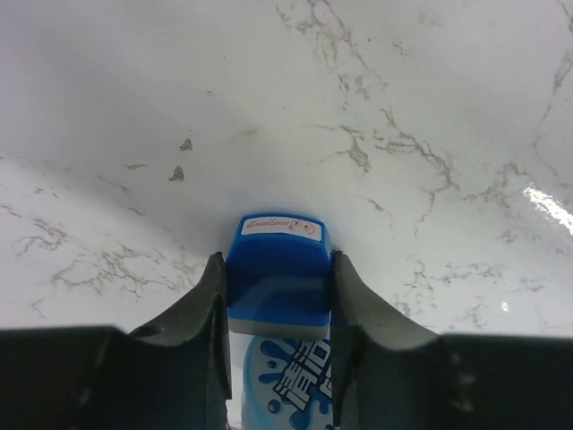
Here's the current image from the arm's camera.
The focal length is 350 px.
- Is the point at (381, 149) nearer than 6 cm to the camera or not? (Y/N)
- N
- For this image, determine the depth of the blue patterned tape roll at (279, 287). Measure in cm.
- 13.2 cm
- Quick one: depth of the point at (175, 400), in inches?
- 2.5 in
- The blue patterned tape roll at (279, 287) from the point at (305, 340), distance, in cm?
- 3.6 cm
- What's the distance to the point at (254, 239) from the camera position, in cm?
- 12.5 cm
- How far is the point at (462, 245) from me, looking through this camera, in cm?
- 14.2 cm
